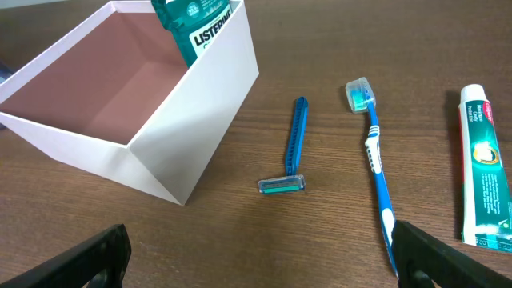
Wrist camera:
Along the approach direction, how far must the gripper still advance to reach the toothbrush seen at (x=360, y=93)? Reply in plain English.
In the pointing direction, the distance still to close between the jaws and the toothbrush seen at (x=360, y=93) is 0.186 m.
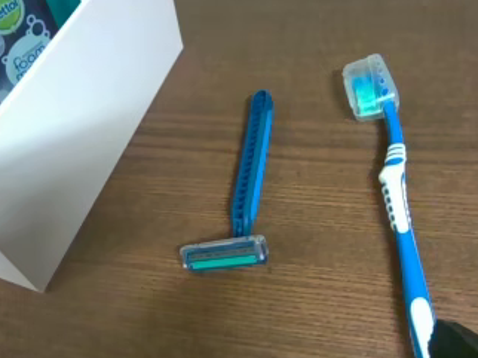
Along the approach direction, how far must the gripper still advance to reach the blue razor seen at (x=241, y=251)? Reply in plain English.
In the pointing direction, the distance still to close between the jaws and the blue razor seen at (x=241, y=251) is 0.111 m.
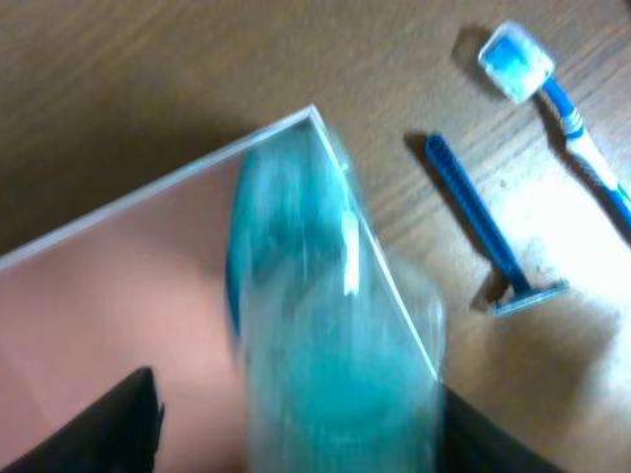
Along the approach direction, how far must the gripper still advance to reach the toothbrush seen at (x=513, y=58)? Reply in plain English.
In the pointing direction, the distance still to close between the jaws and the toothbrush seen at (x=513, y=58) is 0.167 m.
